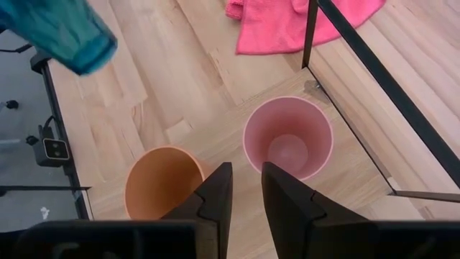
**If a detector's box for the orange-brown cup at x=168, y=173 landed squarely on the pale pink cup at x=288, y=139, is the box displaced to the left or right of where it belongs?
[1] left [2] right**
[2] right

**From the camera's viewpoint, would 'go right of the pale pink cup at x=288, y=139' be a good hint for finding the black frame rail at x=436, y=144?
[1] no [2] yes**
[2] yes

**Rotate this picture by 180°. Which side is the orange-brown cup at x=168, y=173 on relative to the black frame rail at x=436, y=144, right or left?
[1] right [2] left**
[1] right

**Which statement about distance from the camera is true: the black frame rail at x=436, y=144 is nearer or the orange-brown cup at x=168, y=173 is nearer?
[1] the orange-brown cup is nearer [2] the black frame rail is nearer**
[2] the black frame rail is nearer

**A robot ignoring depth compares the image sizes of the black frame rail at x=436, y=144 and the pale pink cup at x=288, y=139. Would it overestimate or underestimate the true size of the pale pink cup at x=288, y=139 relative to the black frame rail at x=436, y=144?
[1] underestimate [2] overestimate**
[1] underestimate

